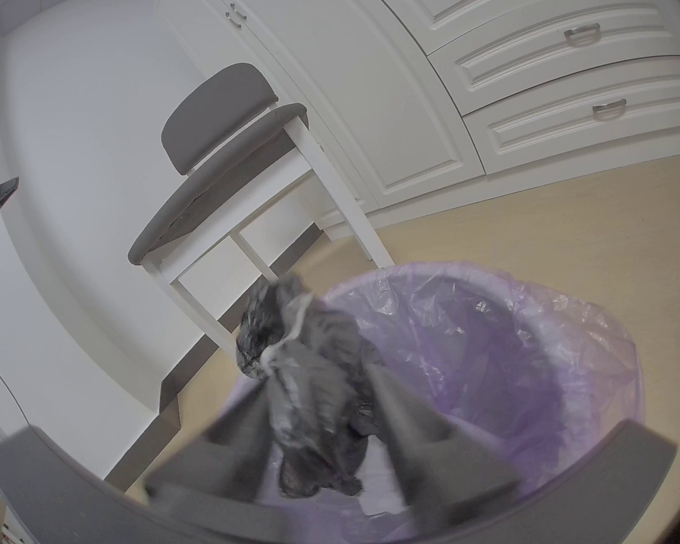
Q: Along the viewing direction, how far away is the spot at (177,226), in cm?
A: ~26.8 cm
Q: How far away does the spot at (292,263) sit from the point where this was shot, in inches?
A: ~48.1 in
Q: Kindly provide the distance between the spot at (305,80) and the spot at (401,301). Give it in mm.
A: ~788 mm
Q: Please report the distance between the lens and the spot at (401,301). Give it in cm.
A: ~16.7 cm
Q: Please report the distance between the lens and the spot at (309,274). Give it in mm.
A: ~975 mm
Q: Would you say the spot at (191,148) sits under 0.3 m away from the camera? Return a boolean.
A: False
